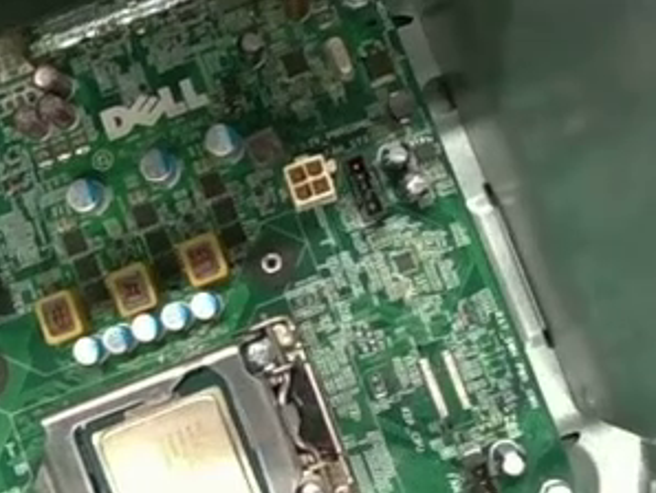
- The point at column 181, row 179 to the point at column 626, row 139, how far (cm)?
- About 11.5 cm
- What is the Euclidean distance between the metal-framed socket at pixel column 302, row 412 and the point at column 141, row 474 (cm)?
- About 4.0 cm
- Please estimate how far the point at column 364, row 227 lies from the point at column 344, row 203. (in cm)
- About 0.8 cm
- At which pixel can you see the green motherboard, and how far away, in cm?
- column 152, row 199, 21.3 cm
